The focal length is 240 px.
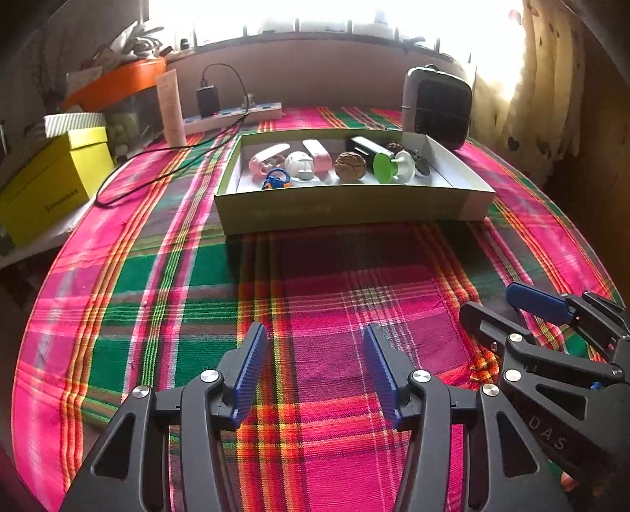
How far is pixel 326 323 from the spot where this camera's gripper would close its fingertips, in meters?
0.008

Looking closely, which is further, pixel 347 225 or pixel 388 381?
pixel 347 225

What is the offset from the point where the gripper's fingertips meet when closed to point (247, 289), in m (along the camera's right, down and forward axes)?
(-0.042, -0.021, 0.017)

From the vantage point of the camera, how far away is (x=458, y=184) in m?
0.227

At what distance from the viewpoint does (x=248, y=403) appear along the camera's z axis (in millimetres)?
76

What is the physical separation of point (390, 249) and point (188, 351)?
14.9 centimetres

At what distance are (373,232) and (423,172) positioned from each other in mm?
118

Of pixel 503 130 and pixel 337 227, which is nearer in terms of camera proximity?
pixel 337 227

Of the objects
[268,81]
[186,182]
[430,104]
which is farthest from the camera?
[268,81]

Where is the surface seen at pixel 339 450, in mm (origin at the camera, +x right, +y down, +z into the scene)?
(11, 83, 87)

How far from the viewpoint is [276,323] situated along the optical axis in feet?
0.432

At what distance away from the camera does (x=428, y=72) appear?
24.3 cm

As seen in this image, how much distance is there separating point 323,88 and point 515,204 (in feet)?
1.802

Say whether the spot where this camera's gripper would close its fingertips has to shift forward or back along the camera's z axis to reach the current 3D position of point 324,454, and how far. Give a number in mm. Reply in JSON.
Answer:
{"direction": "back", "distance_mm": 45}

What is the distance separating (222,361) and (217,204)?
0.111 metres

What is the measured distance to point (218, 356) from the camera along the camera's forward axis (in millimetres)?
118

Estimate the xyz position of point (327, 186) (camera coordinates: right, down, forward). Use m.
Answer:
(0.008, -0.054, 0.156)

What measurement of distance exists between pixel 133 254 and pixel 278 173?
15.1 cm

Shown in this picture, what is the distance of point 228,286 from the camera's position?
149 millimetres

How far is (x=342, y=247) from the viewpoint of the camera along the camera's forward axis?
0.562 feet

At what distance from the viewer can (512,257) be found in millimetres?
168

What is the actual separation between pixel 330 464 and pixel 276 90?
2.340 ft

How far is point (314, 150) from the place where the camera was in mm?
232

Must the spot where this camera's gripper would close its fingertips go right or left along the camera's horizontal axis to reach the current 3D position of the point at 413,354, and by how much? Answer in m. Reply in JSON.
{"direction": "right", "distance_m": 0.054}

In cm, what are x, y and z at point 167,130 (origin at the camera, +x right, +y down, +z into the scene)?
(-25.0, -23.1, 30.6)

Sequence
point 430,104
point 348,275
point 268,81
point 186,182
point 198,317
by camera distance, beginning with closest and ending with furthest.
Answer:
point 198,317, point 348,275, point 186,182, point 430,104, point 268,81

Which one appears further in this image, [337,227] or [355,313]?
[337,227]
